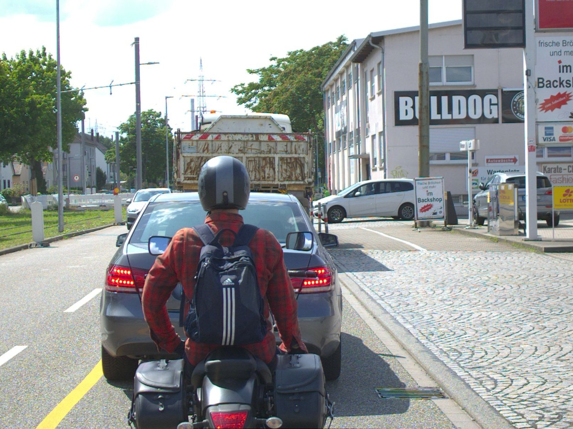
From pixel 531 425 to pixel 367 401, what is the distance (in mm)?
1520

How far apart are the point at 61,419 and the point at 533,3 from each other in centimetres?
2006

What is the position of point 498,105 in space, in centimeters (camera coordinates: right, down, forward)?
(866, -442, 5025)

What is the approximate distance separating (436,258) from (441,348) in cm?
1217

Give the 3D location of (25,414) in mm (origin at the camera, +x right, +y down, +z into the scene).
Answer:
(-1770, 1347, 8293)

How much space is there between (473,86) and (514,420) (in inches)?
1699

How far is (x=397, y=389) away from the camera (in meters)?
9.52

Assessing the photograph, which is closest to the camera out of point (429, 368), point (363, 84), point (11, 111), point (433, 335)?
point (429, 368)

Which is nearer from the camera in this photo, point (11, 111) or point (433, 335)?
point (433, 335)

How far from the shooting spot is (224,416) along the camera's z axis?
4914 mm

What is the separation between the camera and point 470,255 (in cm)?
2380

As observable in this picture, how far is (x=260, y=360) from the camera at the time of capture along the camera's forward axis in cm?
545

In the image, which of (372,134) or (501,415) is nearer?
(501,415)

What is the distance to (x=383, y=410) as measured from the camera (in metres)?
8.47

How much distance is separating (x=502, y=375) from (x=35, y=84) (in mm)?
66821

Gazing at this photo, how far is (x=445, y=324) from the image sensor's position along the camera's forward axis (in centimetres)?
1312

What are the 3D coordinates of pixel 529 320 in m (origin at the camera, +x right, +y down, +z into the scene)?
(2.56, 1.12, 13.00)

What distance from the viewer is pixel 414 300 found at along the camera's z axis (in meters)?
15.8

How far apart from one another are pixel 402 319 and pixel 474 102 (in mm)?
37445

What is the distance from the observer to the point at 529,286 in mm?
17022

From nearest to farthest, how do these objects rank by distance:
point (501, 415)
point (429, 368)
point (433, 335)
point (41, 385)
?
point (501, 415) → point (41, 385) → point (429, 368) → point (433, 335)

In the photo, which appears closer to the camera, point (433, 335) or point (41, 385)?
point (41, 385)

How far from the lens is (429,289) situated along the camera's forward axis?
56.6 ft
